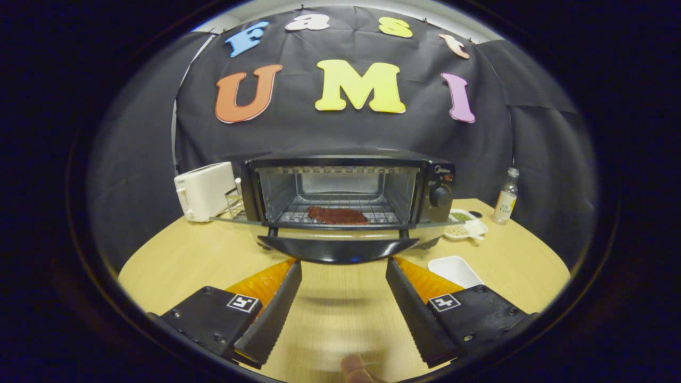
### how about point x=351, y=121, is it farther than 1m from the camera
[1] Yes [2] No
[2]

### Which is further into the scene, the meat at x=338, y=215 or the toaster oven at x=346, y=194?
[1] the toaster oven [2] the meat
[1]

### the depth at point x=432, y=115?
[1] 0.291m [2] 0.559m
[2]

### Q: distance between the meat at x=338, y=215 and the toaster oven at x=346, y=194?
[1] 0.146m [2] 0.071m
[1]

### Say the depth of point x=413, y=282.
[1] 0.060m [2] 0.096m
[2]

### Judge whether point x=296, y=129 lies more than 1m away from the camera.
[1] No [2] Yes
[1]

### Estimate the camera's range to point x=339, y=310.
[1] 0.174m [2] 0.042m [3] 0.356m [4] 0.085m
[1]

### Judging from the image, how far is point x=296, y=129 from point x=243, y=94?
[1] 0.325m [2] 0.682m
[1]

